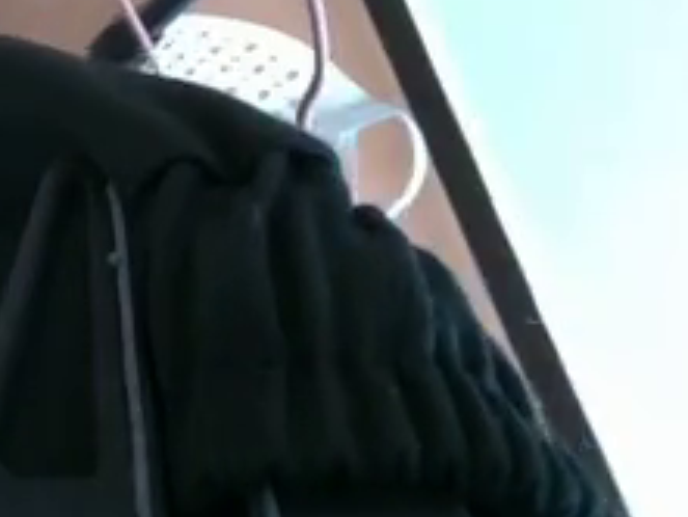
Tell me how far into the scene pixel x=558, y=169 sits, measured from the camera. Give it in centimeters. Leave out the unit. 169.5
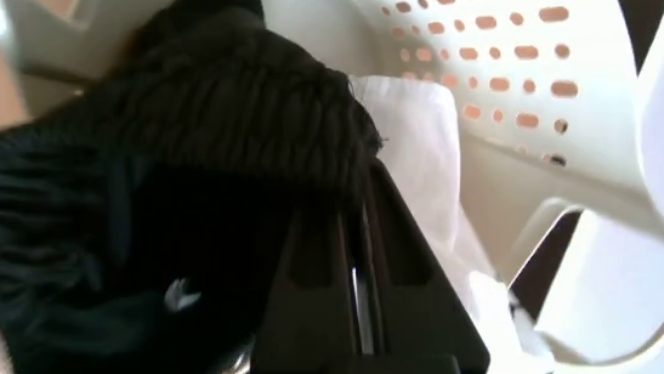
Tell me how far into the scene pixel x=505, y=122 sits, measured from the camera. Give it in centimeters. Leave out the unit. 41.8
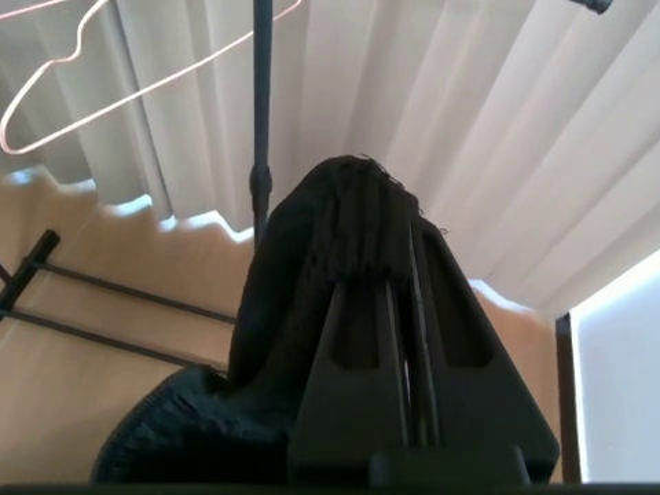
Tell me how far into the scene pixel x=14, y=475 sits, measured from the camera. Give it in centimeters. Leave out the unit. 113.0
